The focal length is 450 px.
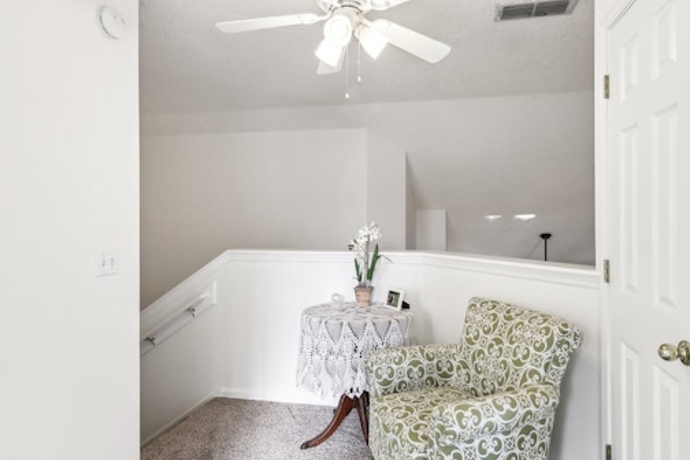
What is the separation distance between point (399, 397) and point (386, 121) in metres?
2.67

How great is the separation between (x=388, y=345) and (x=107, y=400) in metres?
1.29

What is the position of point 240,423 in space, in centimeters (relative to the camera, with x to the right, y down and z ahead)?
(-64, 119, 284)

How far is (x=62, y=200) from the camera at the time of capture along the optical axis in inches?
68.1

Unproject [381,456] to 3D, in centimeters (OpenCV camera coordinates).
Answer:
(15, 95, 192)

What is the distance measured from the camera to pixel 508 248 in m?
5.43

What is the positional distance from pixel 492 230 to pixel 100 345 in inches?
173

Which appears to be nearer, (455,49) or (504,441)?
(504,441)

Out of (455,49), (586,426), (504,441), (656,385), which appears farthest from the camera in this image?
(455,49)

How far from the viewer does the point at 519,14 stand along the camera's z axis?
2.33 metres

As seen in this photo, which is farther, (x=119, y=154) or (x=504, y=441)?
(x=119, y=154)

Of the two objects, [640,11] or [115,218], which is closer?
[640,11]

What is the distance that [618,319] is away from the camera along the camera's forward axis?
162 centimetres

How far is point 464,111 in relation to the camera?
384cm

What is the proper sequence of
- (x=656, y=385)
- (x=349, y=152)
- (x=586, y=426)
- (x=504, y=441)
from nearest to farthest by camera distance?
(x=656, y=385) < (x=504, y=441) < (x=586, y=426) < (x=349, y=152)

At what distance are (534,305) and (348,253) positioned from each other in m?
1.34

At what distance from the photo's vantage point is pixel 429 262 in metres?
3.00

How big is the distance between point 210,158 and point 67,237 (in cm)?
286

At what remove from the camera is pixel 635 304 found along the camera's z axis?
1.46m

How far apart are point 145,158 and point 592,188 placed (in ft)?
14.8

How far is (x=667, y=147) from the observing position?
123cm

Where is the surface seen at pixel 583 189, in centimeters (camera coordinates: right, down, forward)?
(242, -41, 446)

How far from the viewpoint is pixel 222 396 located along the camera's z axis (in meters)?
3.33
